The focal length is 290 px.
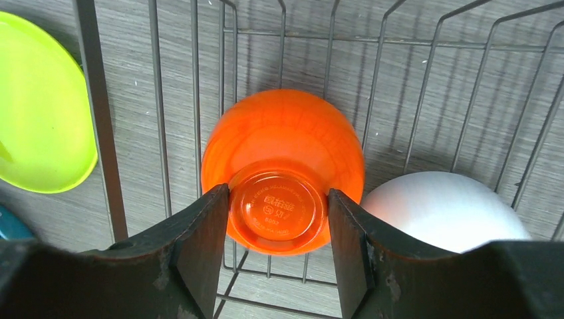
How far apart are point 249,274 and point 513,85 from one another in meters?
0.262

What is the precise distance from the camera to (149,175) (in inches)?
10.23

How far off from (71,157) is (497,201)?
33.2 centimetres

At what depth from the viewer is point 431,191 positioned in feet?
0.557

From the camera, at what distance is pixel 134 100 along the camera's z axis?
0.780 ft

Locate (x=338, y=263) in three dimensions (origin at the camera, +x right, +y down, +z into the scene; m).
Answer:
(0.023, 0.043, 0.119)

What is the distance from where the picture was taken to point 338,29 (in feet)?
0.645

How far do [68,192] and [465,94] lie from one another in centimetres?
35.8

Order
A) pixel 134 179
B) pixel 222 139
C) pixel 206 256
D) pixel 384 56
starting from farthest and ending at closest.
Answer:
pixel 134 179, pixel 384 56, pixel 222 139, pixel 206 256

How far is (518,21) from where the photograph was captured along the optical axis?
0.586ft

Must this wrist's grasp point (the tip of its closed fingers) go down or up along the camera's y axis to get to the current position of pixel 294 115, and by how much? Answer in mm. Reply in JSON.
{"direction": "up", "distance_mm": 42}

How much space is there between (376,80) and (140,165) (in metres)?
0.211

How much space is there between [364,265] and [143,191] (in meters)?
0.240

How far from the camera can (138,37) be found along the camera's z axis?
8.66 inches

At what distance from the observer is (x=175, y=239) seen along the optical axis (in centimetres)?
8.0

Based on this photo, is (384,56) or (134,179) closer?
(384,56)

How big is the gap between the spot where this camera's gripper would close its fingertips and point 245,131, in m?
0.038

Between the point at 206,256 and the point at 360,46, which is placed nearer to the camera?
the point at 206,256

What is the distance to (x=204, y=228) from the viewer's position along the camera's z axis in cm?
10.0

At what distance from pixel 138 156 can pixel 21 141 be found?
11.2cm

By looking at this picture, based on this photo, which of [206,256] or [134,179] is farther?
[134,179]

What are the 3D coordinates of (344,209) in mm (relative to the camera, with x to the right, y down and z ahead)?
(23, 19, 110)

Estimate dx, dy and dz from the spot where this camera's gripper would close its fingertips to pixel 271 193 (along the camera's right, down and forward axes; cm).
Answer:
(-0.3, 0.0, -0.4)

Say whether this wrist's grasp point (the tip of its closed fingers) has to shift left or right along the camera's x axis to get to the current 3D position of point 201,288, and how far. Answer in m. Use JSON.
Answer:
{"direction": "left", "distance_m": 0.025}

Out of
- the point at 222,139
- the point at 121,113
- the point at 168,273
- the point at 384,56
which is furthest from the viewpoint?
the point at 121,113

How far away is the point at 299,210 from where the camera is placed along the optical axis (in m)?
0.147

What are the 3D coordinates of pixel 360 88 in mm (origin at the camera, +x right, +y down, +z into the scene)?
(55, -52, 207)
